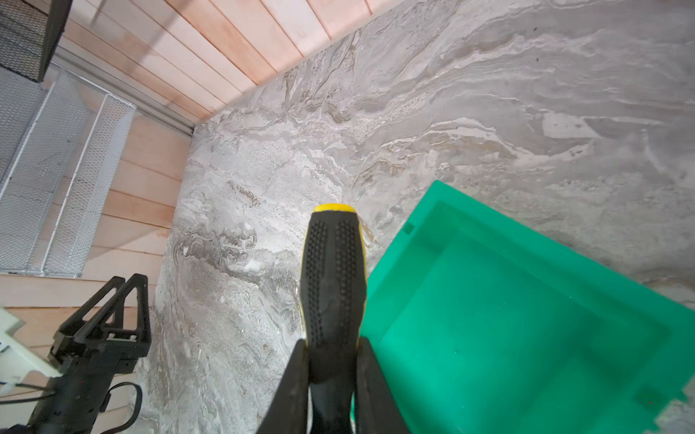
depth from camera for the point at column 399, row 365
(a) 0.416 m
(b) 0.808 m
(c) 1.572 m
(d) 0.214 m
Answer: d
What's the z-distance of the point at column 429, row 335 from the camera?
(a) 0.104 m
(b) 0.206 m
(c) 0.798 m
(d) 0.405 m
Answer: b
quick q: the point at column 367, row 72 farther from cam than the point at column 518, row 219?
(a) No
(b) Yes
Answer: b
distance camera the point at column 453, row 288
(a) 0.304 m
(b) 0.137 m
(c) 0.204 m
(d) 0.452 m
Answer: c
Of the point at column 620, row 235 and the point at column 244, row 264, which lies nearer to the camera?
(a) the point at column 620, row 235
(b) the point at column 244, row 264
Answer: a
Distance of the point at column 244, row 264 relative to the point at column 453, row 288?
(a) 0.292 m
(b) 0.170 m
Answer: a
